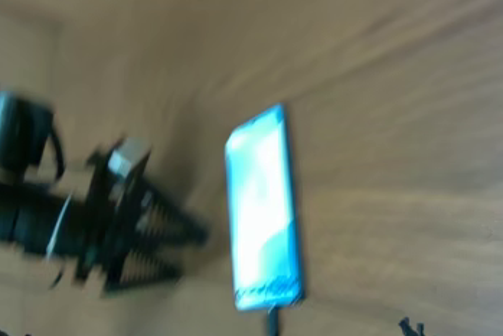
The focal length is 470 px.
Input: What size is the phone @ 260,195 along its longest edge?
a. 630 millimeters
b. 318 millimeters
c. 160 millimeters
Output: c. 160 millimeters
